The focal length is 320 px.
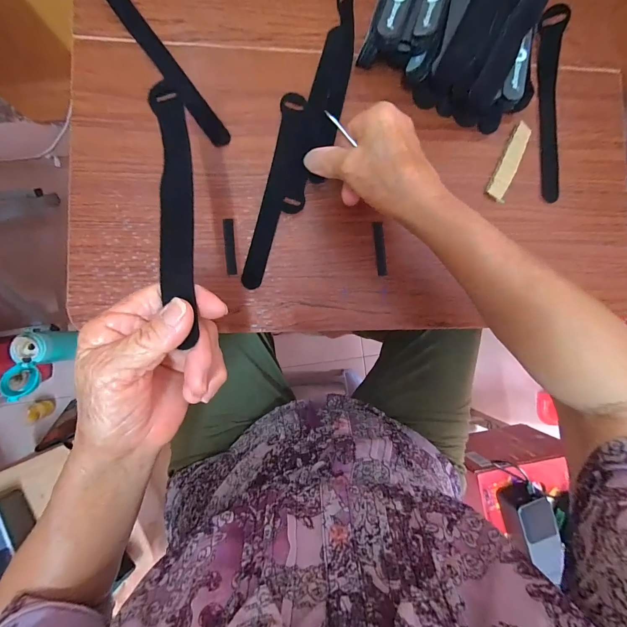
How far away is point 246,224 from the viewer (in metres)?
0.310

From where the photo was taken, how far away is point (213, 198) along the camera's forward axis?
312 mm

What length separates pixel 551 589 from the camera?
0.171 meters

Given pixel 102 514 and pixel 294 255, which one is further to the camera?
pixel 294 255

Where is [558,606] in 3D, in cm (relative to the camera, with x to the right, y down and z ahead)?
(12.6, 15.1, 16.3)

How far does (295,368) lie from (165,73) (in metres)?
0.699

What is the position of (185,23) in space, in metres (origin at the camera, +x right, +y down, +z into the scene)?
(-0.129, -0.294, 0.322)

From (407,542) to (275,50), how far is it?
452 mm

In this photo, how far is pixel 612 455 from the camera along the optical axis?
19.2cm

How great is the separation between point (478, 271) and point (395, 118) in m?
0.131

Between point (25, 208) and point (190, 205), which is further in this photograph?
point (25, 208)

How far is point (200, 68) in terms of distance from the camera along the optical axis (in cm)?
31.7

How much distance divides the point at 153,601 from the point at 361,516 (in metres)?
0.149

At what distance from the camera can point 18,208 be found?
65.6cm

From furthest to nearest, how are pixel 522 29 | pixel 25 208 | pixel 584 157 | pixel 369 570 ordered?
pixel 25 208 → pixel 584 157 → pixel 522 29 → pixel 369 570

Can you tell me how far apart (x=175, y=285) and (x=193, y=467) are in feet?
0.929

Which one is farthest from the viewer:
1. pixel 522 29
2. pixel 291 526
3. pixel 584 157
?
pixel 584 157

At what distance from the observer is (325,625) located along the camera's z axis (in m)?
0.168

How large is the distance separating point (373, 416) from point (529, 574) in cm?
21.5

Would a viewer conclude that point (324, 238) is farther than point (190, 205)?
Yes

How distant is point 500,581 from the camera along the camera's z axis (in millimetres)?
188

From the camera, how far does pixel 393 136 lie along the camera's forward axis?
0.232m

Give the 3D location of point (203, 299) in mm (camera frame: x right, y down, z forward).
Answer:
(-67, -8, 195)
